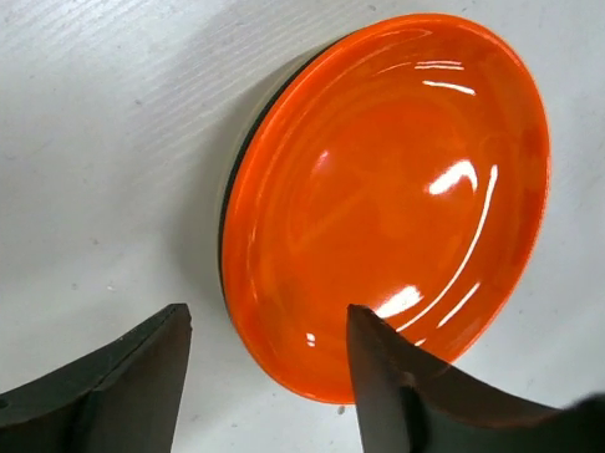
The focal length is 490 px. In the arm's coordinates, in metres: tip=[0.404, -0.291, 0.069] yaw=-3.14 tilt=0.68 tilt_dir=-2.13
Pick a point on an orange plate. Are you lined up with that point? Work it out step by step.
Orange plate: at (389, 188)
Spot straight below the gripper: (243, 291)
Gap right in the image ≈ 0.068 m
Gap up in the image ≈ 0.028 m
Image right, in the arm's axes = (cos(yaw), sin(yaw)) = (cos(-3.14), sin(-3.14)) = (-1.000, -0.002)
Image up, in the arm's axes = (-sin(yaw), cos(yaw)) = (0.002, -1.000)
Move = gap right × image right + gap up × image up = 0.068 × (-1.000, -0.002) + 0.028 × (0.002, -1.000) = (-0.068, -0.028) m
New position = tip + move = (0.404, -0.291) + (-0.068, -0.028) = (0.336, -0.319) m
Length of the move = √((-0.068)² + (-0.028)²) = 0.074 m
Lined up (within 0.02 m)? 0.074 ≥ 0.02, so no
